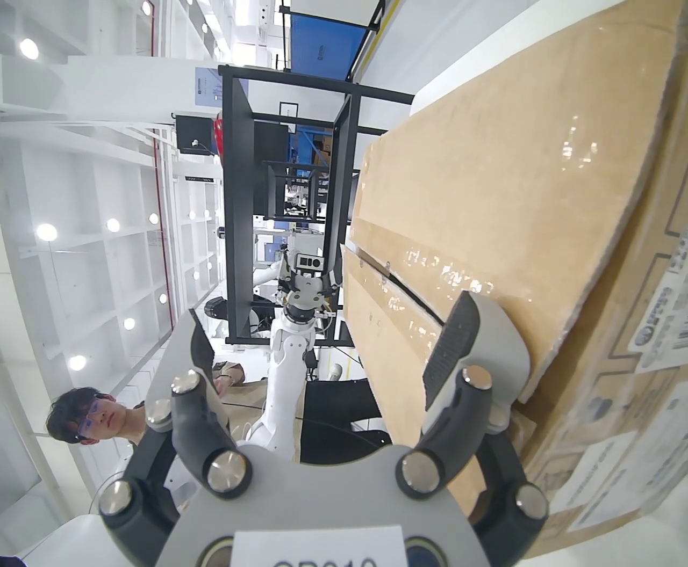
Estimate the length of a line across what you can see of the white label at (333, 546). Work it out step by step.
True span: about 3.1 cm
Edge pixels: (233, 546), (404, 546)
Span in the image = 404 - 233 = 171 px
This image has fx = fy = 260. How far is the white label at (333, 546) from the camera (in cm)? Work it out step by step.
Depth = focal length * true span / span in the image = 260 * 3.1 / 171 = 4.7 cm
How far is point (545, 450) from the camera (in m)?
0.09
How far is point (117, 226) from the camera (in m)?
3.94
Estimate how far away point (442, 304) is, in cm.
13.4
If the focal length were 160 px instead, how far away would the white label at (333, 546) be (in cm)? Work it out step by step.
Depth = focal length * true span / span in the image = 160 * 3.1 / 171 = 2.9 cm
